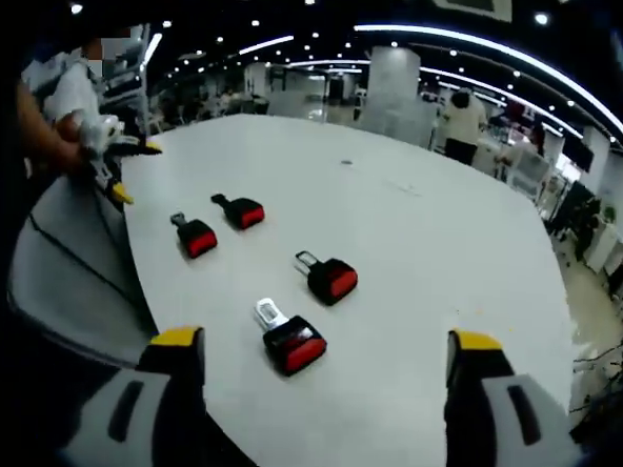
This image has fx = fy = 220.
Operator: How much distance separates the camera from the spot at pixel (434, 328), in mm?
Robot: 240 millimeters from the camera.
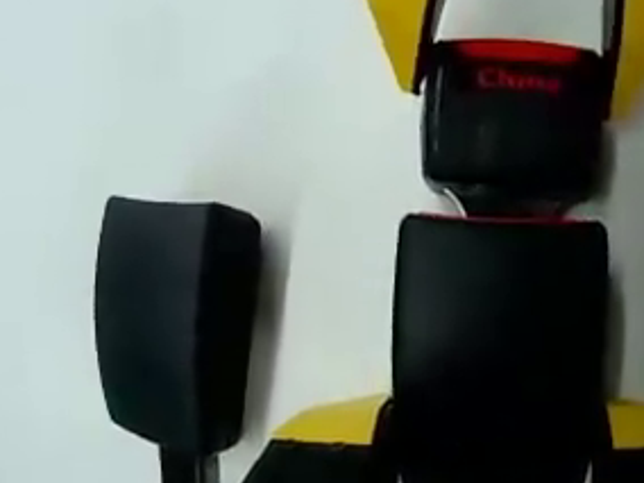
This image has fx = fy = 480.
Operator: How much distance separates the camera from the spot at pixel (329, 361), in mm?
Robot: 144 millimeters from the camera.
